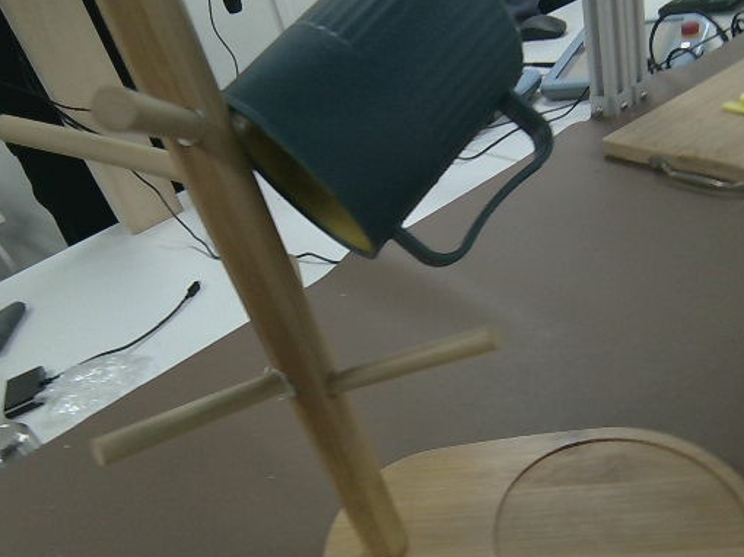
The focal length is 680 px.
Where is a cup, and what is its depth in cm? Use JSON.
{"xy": [380, 101], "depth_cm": 23.4}
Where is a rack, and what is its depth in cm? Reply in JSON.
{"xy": [552, 551], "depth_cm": 33.2}
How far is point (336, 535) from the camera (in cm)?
37.1
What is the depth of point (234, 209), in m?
0.23
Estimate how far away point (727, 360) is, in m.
0.41
